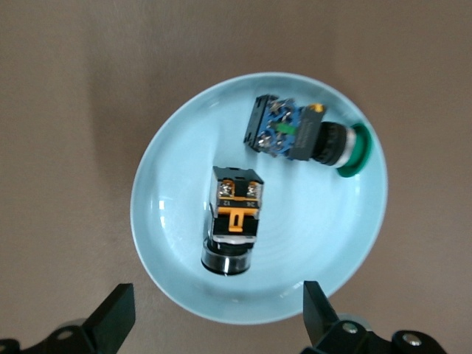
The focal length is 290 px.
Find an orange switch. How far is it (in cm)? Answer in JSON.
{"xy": [234, 219], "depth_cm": 17.5}
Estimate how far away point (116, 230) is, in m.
0.201
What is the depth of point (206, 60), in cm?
18.4
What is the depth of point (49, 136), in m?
0.176
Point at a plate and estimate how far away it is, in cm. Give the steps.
Pixel: (151, 221)
Edge pixels: (143, 264), (374, 131)
Size in pixels = sqrt((374 - 143)**2 + (264 - 131)**2) = 267 px
Real size ~ 17.9 cm
Distance from the camera = focal length * real size / size in pixels = 290 * 17.9 / 267 = 19.4 cm
